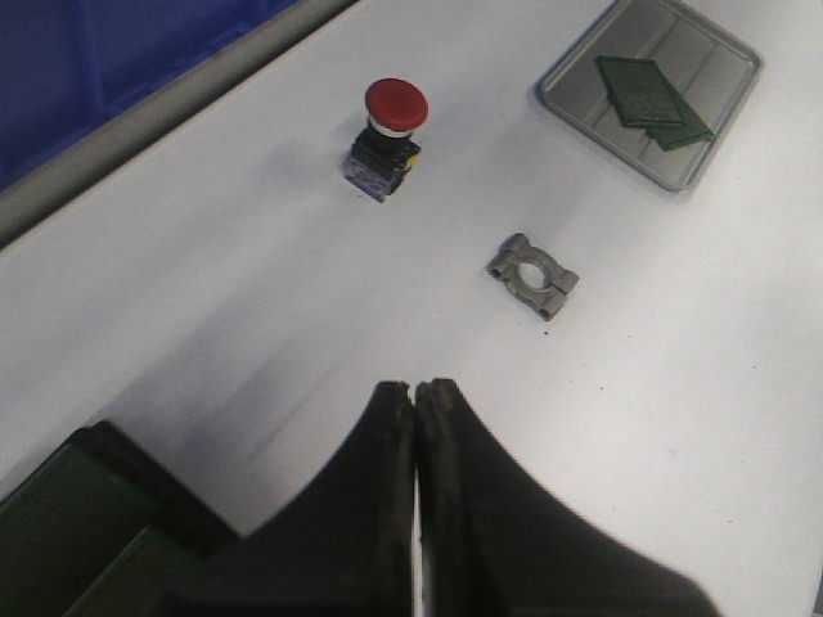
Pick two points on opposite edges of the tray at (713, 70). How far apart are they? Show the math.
Actual size ~ 15.1 cm
Edges: (584, 34), (726, 130)
Size in pixels = sqrt((726 - 584)**2 + (130 - 34)**2) = 171 px
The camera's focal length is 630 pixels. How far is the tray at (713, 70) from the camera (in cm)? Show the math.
Distance from the camera = focal length * actual size / size in pixels = 630 * 15.1 / 171 = 55.6 cm
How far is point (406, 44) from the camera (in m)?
0.516
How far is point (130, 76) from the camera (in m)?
0.368
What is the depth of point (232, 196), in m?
0.407
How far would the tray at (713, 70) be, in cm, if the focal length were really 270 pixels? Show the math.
Distance from the camera = focal length * actual size / size in pixels = 270 * 15.1 / 171 = 23.8 cm
